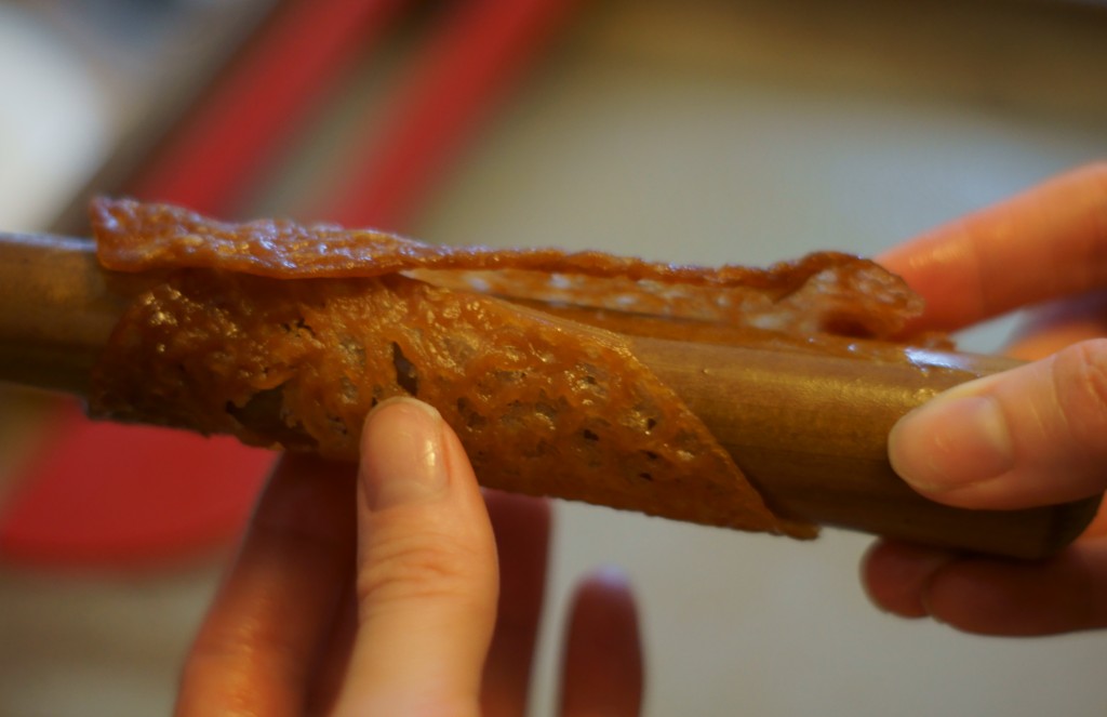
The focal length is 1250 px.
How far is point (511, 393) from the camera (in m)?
0.166
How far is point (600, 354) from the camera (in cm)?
16.5
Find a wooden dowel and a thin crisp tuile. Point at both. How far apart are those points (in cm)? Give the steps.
Wooden dowel: at (847, 439), depth ≈ 16.1 cm
Thin crisp tuile: at (455, 353), depth ≈ 16.6 cm
Difference across the image ≈ 5.2 cm
Depth difference = 16.6 − 16.1 = 0.5 cm
Distance = √(difference across the image² + depth difference²) = √(5.2² + 0.5²) = 5.2 cm
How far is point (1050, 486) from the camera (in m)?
0.159
